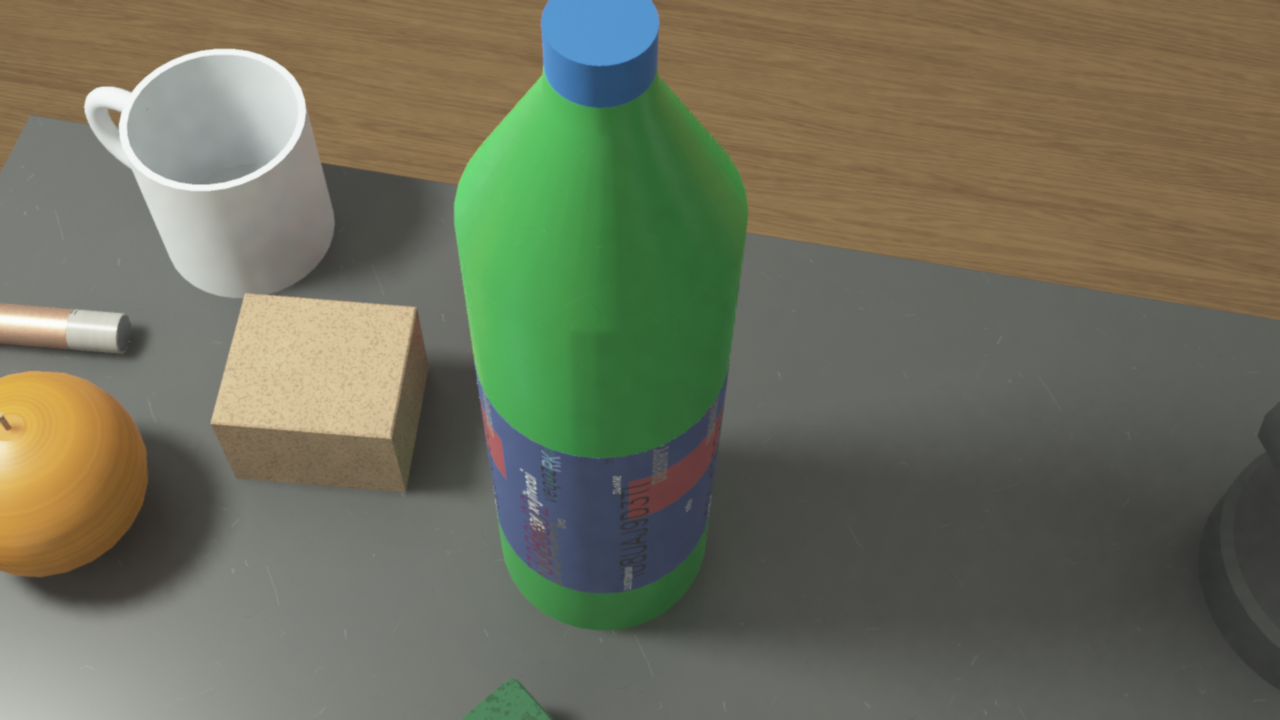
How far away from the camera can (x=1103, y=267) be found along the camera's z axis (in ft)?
6.008

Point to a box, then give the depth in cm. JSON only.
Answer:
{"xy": [322, 392], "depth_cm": 62.6}

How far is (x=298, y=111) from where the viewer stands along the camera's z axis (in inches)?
26.96

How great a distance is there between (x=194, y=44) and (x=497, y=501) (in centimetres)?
157.4

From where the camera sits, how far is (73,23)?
2.007 m

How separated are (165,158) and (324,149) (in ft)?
4.010

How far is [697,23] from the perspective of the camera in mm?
2027

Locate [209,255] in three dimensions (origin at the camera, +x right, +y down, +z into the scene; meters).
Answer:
(-0.194, -0.047, 0.682)

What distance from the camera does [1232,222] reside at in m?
1.870

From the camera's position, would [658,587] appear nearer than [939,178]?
Yes

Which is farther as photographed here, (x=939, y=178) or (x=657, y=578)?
(x=939, y=178)

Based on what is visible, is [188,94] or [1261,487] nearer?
[1261,487]

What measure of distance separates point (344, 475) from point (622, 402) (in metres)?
0.224

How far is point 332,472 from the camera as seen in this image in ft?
2.126

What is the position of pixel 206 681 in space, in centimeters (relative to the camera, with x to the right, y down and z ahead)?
(-17.6, 13.1, 61.4)

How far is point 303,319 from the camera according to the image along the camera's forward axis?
0.645m

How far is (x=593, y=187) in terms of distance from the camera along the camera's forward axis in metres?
0.407

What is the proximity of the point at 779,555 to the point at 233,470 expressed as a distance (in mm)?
239
